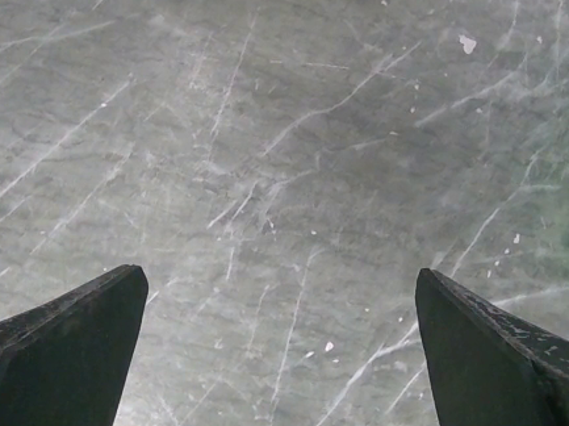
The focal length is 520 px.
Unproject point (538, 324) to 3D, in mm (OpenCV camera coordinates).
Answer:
(169, 74, 335)

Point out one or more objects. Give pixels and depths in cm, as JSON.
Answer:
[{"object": "bare grey marbled table", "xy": [275, 97], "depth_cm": 33.1}]

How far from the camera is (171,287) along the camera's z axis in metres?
0.32

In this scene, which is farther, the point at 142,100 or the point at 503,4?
the point at 503,4

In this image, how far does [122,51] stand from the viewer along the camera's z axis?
32.4cm

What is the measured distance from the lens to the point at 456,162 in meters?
0.34

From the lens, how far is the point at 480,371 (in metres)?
0.11

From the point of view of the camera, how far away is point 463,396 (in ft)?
0.39

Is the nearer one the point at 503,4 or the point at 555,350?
the point at 555,350

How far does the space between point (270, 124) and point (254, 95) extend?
21mm

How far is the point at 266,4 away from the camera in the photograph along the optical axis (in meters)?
0.34

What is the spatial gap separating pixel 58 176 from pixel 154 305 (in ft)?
0.32

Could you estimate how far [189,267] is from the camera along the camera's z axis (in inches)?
12.48

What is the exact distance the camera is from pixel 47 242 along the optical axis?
12.22 inches

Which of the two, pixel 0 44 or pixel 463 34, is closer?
pixel 0 44

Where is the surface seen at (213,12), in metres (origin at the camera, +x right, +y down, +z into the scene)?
(-0.045, -0.128, 0.331)

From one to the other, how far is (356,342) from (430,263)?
0.229 feet

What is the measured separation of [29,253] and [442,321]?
0.26 meters
